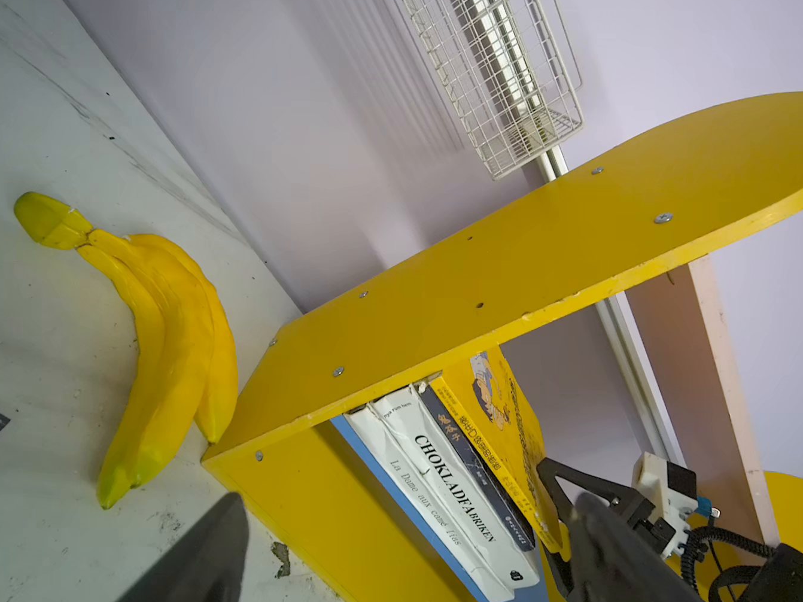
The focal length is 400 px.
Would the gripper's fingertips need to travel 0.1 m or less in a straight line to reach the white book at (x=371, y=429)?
no
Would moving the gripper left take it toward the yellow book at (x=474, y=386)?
no
